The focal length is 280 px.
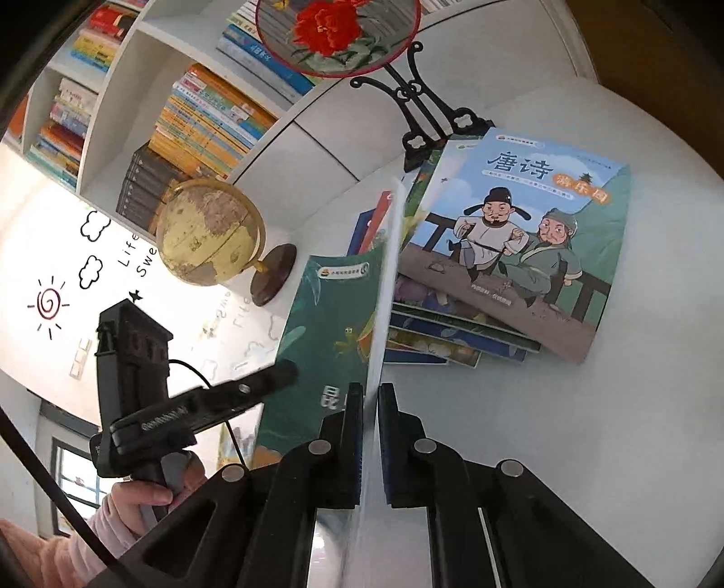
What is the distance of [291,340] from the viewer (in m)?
0.191

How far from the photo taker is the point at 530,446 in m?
0.142

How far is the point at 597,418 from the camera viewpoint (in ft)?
0.392

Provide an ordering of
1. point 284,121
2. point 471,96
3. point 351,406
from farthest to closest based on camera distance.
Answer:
point 284,121
point 471,96
point 351,406

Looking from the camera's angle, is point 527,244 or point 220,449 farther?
point 220,449

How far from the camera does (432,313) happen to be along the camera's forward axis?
0.207 metres

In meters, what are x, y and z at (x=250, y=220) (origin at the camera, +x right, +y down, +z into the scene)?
(-0.180, -0.156, 0.387)

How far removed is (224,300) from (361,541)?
2.282 ft

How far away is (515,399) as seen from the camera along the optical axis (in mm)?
163

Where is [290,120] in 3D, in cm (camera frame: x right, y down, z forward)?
(-12.1, -32.2, 35.2)

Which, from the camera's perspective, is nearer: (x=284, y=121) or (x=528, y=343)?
(x=528, y=343)

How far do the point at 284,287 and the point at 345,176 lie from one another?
0.227 meters

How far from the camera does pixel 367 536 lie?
0.179 meters

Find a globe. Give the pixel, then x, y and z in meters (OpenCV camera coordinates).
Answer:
[208,230], at (-0.226, -0.131, 0.342)

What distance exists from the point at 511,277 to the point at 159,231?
46.4cm

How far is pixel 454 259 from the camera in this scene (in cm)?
19.6

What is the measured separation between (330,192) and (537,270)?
424 millimetres

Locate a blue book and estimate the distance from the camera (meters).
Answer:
[520, 244], 0.174 meters

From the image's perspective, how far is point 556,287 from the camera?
0.492 ft
